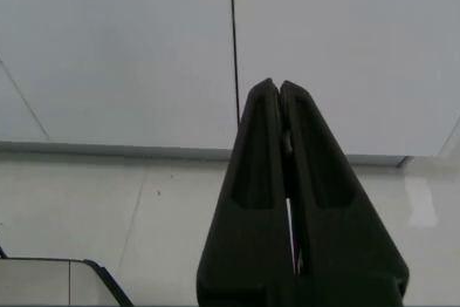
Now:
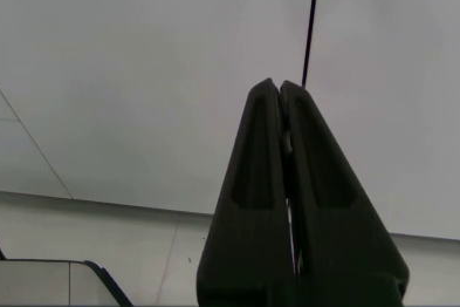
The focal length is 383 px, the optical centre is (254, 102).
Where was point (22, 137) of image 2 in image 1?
[4, 80]
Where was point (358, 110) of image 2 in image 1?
[279, 30]
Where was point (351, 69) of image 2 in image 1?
out of view
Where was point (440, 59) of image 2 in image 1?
out of view
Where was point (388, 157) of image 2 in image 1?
[311, 75]
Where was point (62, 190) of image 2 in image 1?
[41, 136]
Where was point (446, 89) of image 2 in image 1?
[342, 5]
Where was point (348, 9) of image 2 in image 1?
out of view
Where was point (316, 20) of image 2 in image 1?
out of view
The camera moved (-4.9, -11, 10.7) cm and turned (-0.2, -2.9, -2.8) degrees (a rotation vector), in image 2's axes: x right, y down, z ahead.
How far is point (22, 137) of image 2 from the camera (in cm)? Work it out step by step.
Match in image 1: (4, 80)
Lens distortion: small
With the camera's turn undone = (4, 80) rotated by (0.2, 2.9, 2.8) degrees = (32, 68)
Disparity in y = 68 − 137 = -69 px
Pixels from centre = 68 − 102 = -34 px
Depth = (focal length × move down − pixels from centre × move ahead) ÷ disparity = (383 × (-11) − (-34) × 10.7) ÷ (-69) = (-4213 − (-363.8)) ÷ (-69) = -3849.2 ÷ (-69) = 55.8 cm
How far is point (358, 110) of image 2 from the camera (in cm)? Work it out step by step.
Match in image 1: (279, 30)
Lens distortion: small
With the camera's turn undone = (279, 30) rotated by (0.2, 2.9, 2.8) degrees = (302, 30)
Disparity in y = 30 − 110 = -80 px
Pixels from centre = 30 − 102 = -72 px
Depth = (focal length × move down − pixels from centre × move ahead) ÷ disparity = (383 × (-11) − (-72) × 10.7) ÷ (-80) = (-4213 − (-770.4)) ÷ (-80) = -3442.6 ÷ (-80) = 43.0 cm
